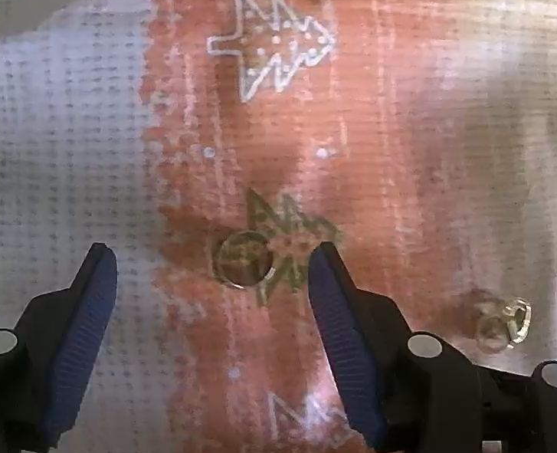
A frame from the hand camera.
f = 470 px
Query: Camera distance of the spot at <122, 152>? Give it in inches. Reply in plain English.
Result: The spot at <122, 152> sits 5.7 inches from the camera.
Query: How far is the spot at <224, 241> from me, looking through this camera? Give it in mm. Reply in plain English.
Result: In this image, the depth of the spot at <224, 241> is roughly 152 millimeters.
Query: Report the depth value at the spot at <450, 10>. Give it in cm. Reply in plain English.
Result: The spot at <450, 10> is at a depth of 16.0 centimeters.
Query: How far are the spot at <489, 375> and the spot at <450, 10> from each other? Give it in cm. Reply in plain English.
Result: The distance of the spot at <489, 375> from the spot at <450, 10> is about 13.7 centimeters.
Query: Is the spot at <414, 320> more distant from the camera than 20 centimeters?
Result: no
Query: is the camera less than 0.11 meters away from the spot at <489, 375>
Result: yes
